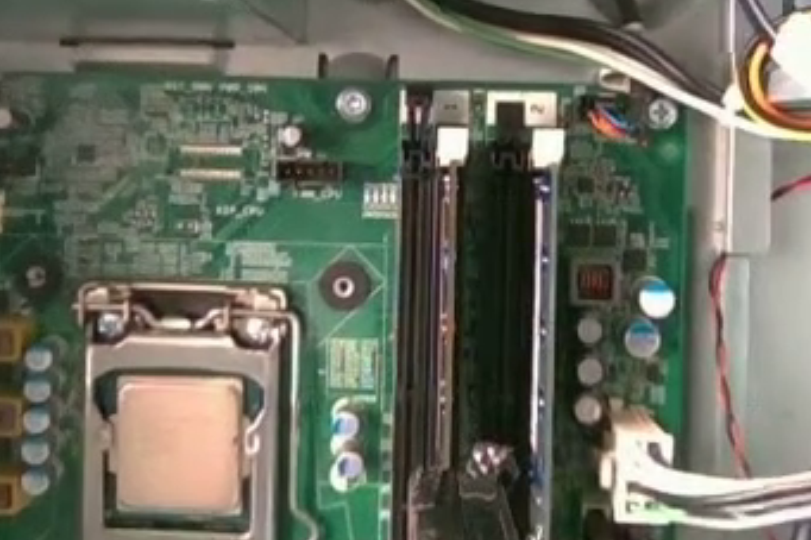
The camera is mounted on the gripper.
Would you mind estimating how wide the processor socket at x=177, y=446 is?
3.2 centimeters
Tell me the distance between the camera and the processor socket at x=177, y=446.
22.0 centimeters
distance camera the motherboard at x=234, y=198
22.6 centimeters
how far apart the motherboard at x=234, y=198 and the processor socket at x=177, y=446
5.9 centimeters
